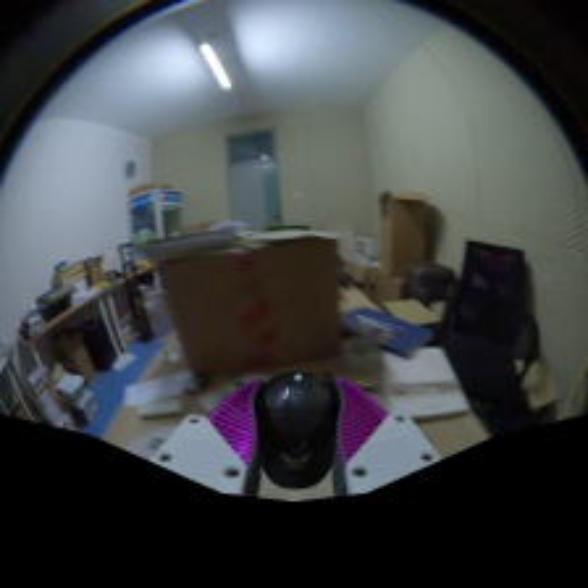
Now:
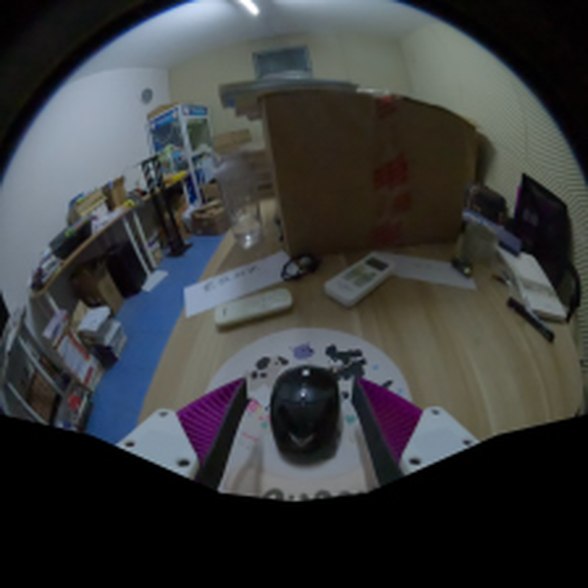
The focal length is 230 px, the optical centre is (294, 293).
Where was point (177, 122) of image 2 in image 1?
[153, 207]
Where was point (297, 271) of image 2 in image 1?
[193, 387]
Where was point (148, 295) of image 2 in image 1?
[117, 373]
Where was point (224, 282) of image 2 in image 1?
[150, 386]
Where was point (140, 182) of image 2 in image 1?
[117, 263]
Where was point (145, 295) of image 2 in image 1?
[115, 373]
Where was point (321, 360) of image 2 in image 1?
hidden
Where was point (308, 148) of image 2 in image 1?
[189, 303]
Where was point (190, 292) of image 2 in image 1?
[129, 389]
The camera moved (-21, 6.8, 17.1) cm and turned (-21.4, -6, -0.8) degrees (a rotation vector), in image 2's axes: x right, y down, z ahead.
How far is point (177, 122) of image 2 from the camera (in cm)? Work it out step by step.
Match in image 1: (153, 207)
Lens distortion: too large to triangulate
Estimated depth ~ 213.5 cm
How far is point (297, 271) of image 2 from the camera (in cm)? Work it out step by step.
Match in image 1: (193, 387)
Lens distortion: too large to triangulate
Estimated depth ~ 41.1 cm
